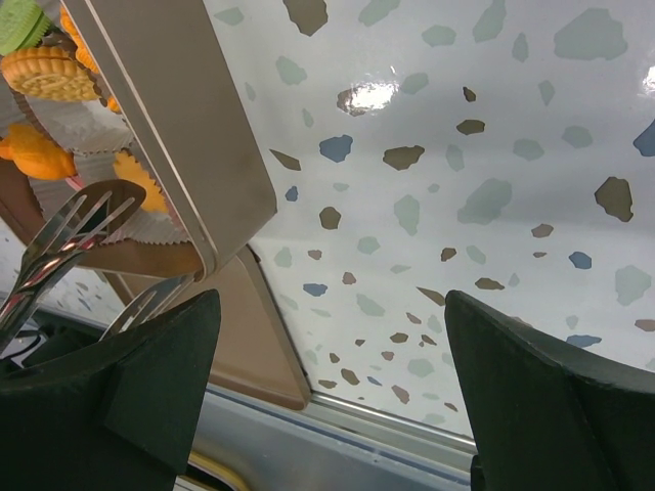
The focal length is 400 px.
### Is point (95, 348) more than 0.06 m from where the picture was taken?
Yes

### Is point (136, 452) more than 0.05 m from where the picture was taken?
Yes

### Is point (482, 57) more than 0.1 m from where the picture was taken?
Yes

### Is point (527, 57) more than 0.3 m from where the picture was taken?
No

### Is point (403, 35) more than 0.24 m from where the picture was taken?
No

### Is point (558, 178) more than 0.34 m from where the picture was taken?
No

